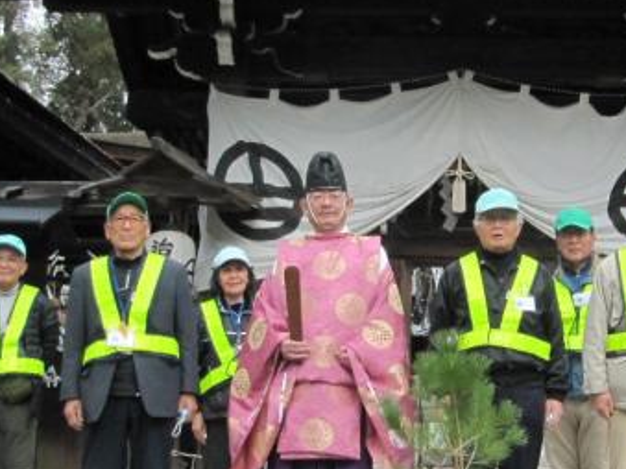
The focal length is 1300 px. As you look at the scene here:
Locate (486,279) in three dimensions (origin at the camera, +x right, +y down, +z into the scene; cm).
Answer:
(77, 20, 575)

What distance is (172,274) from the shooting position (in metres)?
5.95

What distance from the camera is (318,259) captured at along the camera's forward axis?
5.78 meters

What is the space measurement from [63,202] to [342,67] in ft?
7.68

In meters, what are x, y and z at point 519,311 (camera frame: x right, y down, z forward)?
(0.90, 0.33, 5.65)

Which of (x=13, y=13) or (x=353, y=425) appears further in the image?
(x=13, y=13)

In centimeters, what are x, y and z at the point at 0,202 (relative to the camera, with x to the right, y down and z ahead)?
(-229, -24, 957)

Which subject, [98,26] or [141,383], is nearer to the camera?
[141,383]

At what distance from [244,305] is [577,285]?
1.91 m

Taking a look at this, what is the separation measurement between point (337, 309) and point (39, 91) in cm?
2480

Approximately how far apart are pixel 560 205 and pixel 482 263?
3.69 m

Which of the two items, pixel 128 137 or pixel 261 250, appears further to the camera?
pixel 128 137

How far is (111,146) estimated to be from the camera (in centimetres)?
1706

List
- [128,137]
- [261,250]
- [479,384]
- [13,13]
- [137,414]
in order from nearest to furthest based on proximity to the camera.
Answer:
1. [479,384]
2. [137,414]
3. [261,250]
4. [128,137]
5. [13,13]

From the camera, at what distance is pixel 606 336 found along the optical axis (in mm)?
5806

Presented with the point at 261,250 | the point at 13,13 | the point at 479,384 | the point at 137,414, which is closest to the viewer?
the point at 479,384

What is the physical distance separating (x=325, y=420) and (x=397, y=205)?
3.95 m

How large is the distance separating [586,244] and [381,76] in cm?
334

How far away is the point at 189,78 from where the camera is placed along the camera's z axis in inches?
399

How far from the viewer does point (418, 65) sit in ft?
32.4

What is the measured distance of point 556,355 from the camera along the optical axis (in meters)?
5.75

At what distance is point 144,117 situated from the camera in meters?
10.3

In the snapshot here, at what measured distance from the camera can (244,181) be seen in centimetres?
952
